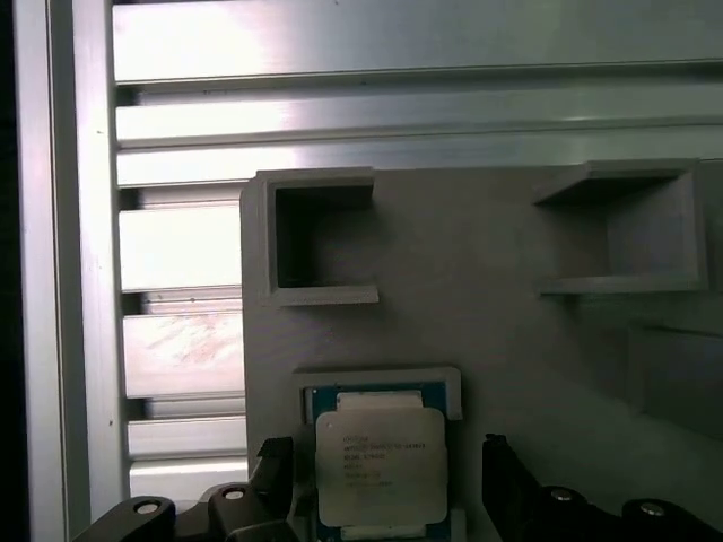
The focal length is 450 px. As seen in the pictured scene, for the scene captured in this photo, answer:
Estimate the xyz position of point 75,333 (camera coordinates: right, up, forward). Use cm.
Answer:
(-10.7, -2.2, 16.8)

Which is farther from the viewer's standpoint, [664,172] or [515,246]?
[515,246]

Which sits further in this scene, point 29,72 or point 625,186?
point 29,72

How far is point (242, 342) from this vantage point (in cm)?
16.9

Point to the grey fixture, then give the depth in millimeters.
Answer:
(486,340), 164 millimeters

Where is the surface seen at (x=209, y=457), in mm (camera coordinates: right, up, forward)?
(-57, -69, 169)

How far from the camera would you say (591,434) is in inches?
6.45

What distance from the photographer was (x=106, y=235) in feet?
0.55

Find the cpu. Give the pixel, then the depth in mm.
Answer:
[379,468], 146 mm

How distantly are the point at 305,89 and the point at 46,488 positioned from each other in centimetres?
17.9

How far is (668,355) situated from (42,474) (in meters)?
0.23

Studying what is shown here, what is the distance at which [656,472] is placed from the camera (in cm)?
16.4

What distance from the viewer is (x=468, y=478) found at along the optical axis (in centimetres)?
16.2

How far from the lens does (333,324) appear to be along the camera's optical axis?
16.3 cm

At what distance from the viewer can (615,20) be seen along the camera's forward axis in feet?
0.57

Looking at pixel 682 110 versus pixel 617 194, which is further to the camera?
pixel 682 110

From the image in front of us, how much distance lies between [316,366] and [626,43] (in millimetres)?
173

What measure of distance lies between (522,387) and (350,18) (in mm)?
154

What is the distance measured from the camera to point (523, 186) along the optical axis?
0.545 ft
